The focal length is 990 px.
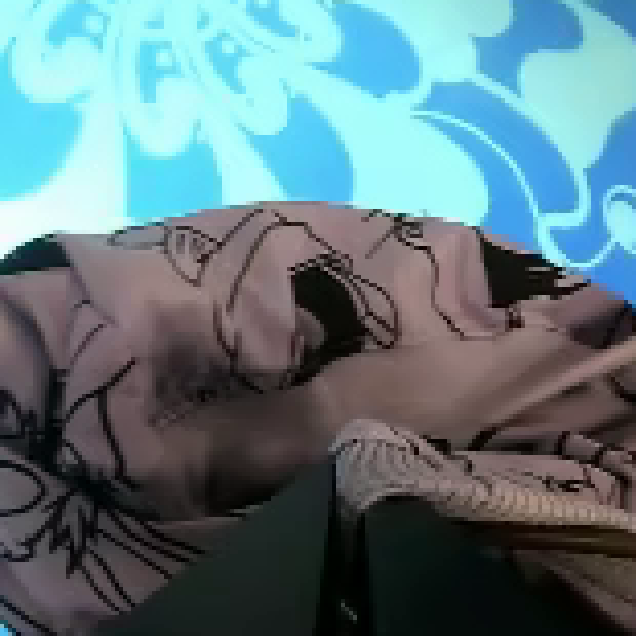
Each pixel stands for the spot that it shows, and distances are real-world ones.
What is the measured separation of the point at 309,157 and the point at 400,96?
6.0 cm

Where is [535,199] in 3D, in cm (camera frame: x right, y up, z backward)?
(10.5, 5.8, -47.6)

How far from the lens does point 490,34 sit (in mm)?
475

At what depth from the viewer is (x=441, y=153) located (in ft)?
1.48

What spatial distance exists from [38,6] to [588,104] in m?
0.28

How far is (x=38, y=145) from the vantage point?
35.4 centimetres

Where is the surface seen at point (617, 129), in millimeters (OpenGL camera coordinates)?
(157, 99, -514)

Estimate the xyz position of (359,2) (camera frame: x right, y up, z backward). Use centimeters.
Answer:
(1.8, 13.9, -43.3)

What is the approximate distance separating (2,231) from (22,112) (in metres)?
0.04

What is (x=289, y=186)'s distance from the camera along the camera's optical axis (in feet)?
1.33

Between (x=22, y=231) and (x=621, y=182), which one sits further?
(x=621, y=182)

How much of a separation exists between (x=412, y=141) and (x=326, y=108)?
0.151 feet

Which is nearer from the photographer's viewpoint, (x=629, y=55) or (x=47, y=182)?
(x=47, y=182)

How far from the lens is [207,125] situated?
1.276 feet

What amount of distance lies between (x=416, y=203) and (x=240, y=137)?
0.290 ft

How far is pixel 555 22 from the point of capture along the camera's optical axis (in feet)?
1.64

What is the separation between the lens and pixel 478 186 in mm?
458

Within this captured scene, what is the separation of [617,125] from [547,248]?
92 mm

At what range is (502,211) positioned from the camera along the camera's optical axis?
46.3cm

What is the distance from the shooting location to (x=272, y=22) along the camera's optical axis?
16.14 inches
